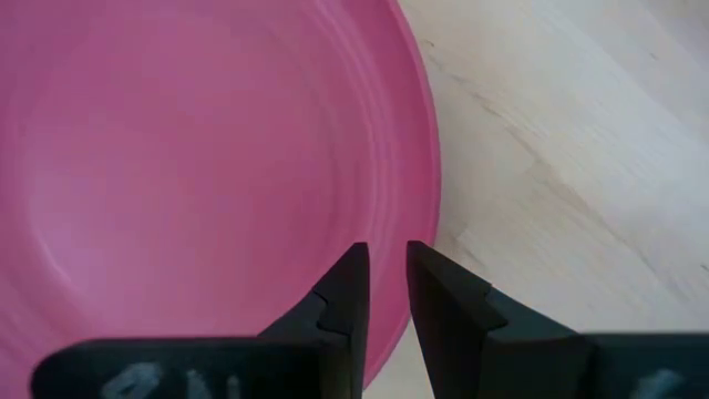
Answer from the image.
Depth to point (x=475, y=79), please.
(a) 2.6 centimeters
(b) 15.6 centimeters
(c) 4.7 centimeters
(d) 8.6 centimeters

(b) 15.6 centimeters

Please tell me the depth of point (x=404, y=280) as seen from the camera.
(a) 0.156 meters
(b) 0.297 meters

(a) 0.156 meters

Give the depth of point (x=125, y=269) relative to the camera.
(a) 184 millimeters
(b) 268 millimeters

(a) 184 millimeters

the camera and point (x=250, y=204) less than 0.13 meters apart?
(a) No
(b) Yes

(a) No

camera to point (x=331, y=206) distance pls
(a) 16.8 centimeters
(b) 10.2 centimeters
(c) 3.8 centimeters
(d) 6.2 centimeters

(a) 16.8 centimeters

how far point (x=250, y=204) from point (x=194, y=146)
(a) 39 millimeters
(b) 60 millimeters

(a) 39 millimeters

